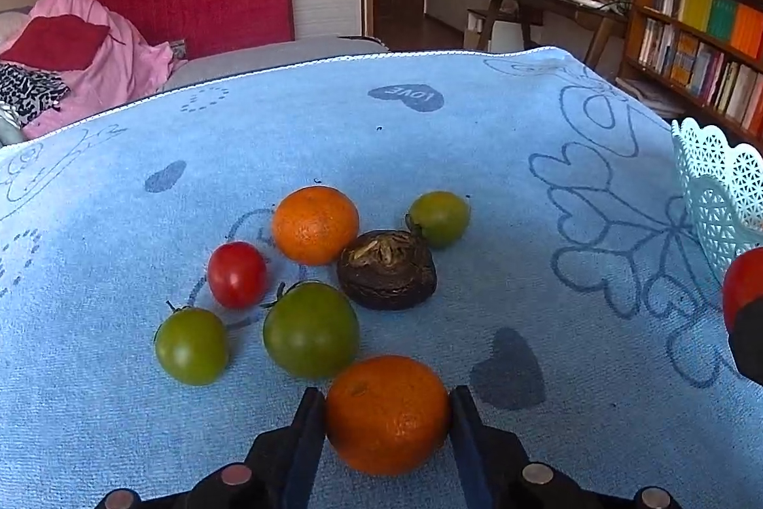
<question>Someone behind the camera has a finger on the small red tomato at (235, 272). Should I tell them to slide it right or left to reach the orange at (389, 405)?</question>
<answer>right</answer>
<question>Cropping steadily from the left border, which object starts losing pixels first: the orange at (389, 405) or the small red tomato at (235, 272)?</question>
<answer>the small red tomato</answer>
